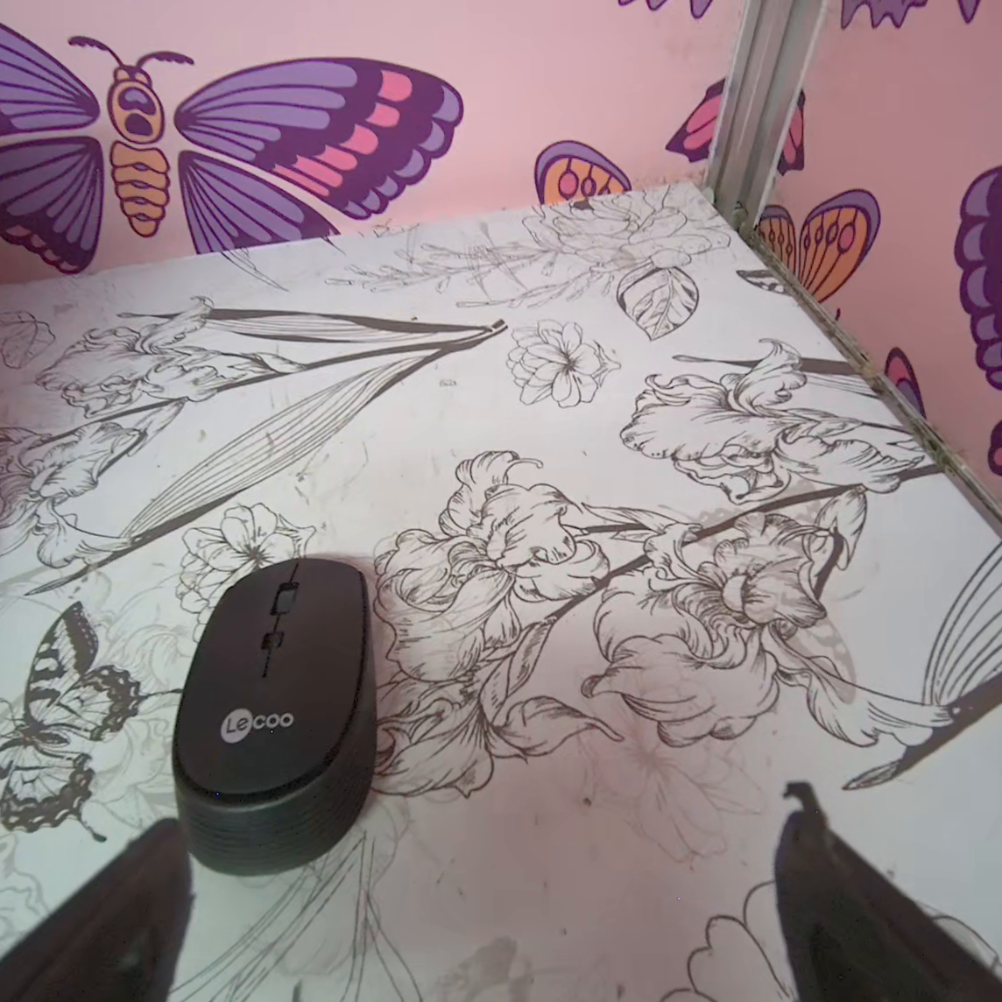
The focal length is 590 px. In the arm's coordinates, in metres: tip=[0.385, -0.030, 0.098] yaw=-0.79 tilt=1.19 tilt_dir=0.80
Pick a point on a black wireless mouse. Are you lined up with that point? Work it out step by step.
Black wireless mouse: pixel (275, 731)
Going straight down, the gripper lands at: (499, 942)
Offset right in the picture: about -0.062 m
Offset up in the picture: about 0.044 m
Picture right, in the arm's axes = (cos(yaw), sin(yaw)) = (cos(-0.79), sin(-0.79)) = (0.704, -0.710)
Picture up, in the arm's axes = (-sin(yaw), cos(yaw)) = (0.710, 0.704)
Move = offset right * picture right + offset up * picture up = -0.062 * (0.704, -0.710) + 0.044 * (0.710, 0.704) = (-0.012, 0.075) m
Target = tip + move = (0.385, -0.030) + (-0.012, 0.075) = (0.373, 0.045) m
Distance to move = sqrt((-0.012)^2 + 0.075^2) = 0.076 m
Lined up (within 0.02 m)? 0.076 >= 0.02, so no
